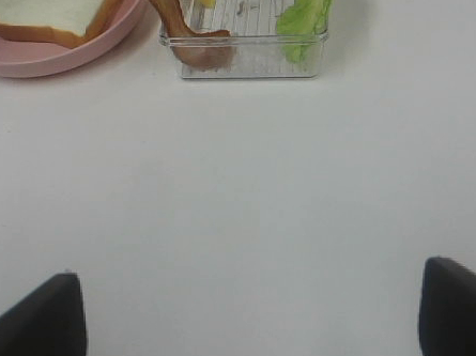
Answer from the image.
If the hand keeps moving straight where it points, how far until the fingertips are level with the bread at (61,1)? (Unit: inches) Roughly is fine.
16in forward.

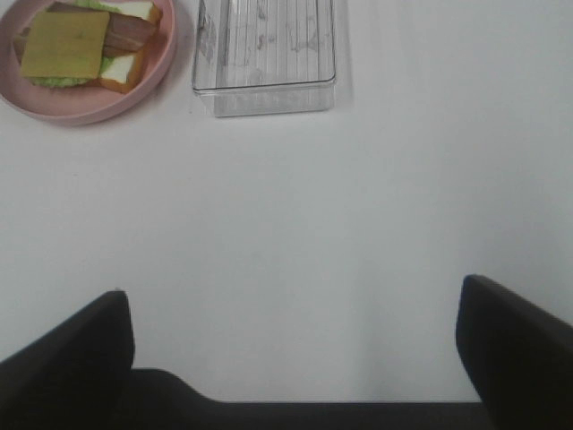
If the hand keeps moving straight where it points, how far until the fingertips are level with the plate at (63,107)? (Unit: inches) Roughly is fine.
14in forward.

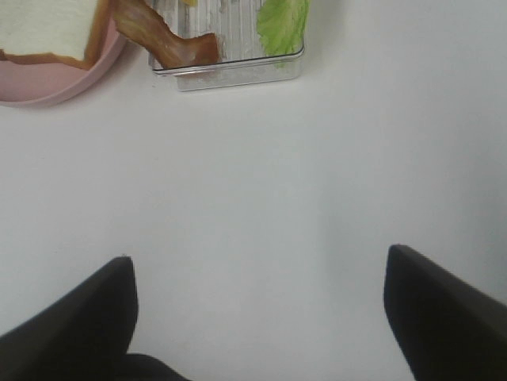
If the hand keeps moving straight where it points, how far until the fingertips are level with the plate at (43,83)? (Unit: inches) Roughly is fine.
12in forward.

